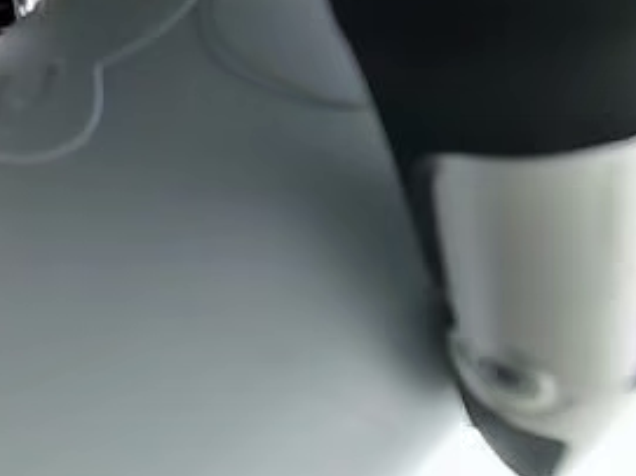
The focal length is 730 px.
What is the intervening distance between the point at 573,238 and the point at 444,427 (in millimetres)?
51

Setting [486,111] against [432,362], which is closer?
[486,111]

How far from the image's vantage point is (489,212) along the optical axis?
0.276ft

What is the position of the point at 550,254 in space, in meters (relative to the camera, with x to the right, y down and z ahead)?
(0.025, 0.002, 0.088)

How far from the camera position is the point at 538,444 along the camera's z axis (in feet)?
0.382

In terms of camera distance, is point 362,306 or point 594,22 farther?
point 362,306

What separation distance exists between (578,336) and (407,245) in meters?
0.026

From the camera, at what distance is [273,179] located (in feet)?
0.358

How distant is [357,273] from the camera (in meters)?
0.113

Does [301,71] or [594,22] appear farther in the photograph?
[301,71]

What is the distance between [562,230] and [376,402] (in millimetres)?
46

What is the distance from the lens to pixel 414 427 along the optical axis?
0.398 ft

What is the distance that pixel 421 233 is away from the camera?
9.7 cm

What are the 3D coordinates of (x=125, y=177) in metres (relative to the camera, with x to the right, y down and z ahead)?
(-0.028, -0.009, 0.103)

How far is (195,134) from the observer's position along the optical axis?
0.105 metres

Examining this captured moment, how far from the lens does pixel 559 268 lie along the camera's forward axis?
0.090m

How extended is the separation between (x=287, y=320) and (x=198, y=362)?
15 mm

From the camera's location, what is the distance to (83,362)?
4.13 inches

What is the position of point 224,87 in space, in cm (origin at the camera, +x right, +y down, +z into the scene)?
(-1.3, -2.2, 10.5)

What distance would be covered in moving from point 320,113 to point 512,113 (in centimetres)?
4.3

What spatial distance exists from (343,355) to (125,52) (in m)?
0.056
